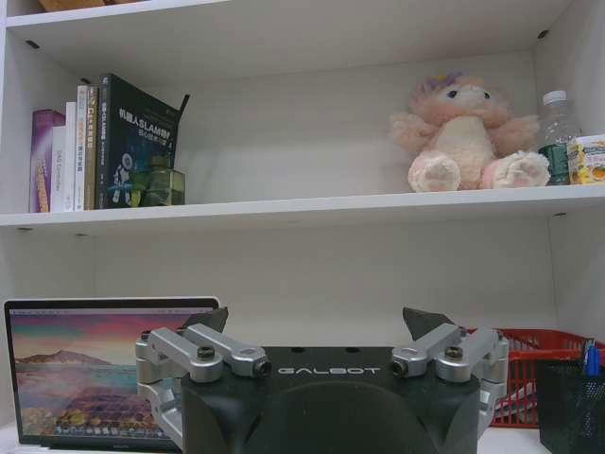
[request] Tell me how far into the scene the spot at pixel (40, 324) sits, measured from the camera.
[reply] 48.6 cm
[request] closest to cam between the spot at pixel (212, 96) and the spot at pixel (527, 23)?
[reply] The spot at pixel (527, 23)
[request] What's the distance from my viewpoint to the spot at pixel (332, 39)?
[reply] 68.9 cm
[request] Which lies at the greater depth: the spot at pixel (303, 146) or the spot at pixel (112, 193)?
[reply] The spot at pixel (303, 146)
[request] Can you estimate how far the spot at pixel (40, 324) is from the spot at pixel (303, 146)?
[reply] 55.9 cm
